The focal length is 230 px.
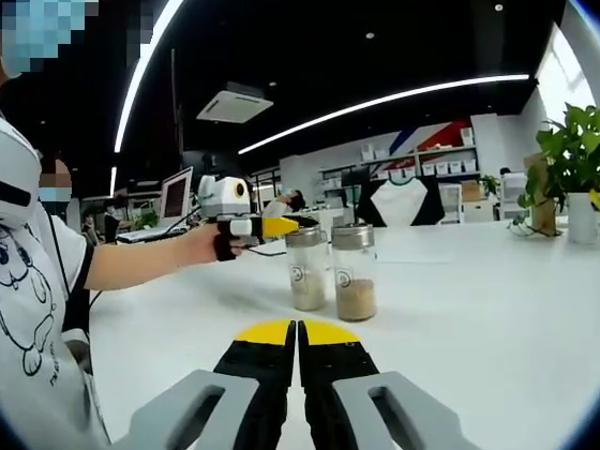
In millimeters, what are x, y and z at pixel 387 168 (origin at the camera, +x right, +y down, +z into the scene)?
(2067, -1315, 4956)

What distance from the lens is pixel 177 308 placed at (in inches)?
13.81

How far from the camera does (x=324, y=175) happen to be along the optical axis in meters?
5.379

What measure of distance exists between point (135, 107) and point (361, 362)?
404.4 cm

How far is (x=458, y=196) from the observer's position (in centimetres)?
202.0

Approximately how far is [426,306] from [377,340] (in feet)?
0.332

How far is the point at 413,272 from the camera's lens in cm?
40.8

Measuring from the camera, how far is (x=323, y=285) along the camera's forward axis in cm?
32.7

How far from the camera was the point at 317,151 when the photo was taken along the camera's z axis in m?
5.375

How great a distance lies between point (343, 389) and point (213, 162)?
7.580ft

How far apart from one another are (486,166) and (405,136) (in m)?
2.063

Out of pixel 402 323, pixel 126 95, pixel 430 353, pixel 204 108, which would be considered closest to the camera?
pixel 430 353

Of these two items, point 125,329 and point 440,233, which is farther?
point 440,233

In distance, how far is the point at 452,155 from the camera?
388.6 cm

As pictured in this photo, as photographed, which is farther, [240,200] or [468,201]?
[468,201]

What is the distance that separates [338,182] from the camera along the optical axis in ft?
17.180

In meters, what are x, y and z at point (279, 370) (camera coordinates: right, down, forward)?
(-0.007, 0.050, 0.066)

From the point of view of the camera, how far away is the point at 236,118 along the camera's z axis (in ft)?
11.406

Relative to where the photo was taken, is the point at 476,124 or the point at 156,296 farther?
the point at 476,124

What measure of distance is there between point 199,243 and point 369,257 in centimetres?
26.6

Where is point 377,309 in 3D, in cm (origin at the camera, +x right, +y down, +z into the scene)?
(11.1, 12.0, 29.4)

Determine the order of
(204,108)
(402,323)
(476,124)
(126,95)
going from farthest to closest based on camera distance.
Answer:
(476,124) > (204,108) > (126,95) > (402,323)

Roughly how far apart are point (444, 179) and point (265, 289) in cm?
491.4
